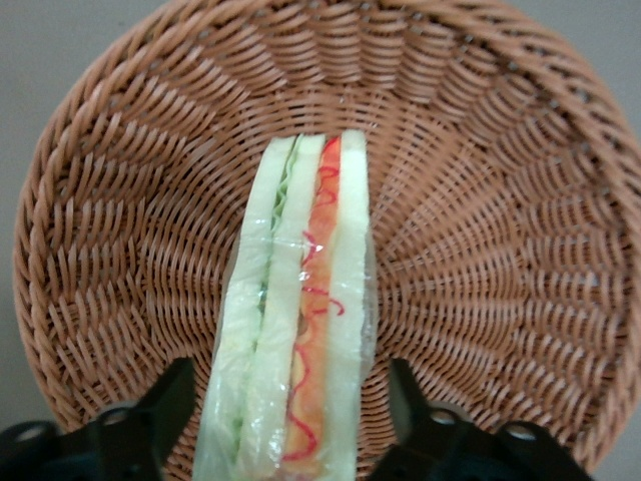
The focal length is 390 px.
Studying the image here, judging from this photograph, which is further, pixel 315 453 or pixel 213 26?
pixel 213 26

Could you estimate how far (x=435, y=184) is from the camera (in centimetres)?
20.2

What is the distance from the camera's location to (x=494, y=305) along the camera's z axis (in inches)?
8.38

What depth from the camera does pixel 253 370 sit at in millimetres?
122

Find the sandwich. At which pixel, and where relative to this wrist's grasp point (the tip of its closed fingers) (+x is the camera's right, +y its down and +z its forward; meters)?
[300,321], offset (0.005, -0.027, -0.033)

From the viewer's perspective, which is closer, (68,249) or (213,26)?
(213,26)

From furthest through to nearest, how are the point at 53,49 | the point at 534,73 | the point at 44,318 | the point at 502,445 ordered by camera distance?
the point at 53,49
the point at 44,318
the point at 534,73
the point at 502,445

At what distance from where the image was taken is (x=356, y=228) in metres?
0.146

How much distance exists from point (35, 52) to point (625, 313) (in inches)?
12.49

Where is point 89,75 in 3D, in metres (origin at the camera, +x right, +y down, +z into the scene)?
(-0.094, -0.069, 0.156)

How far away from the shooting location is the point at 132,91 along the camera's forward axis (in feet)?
0.533

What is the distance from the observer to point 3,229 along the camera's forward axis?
0.745ft

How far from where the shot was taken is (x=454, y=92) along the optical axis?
0.178 m

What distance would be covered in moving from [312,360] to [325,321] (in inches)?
0.53

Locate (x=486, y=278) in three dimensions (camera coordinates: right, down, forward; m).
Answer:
(0.087, 0.017, 0.207)

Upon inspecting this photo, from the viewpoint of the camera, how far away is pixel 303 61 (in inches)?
7.09

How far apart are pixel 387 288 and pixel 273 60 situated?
12.9 cm
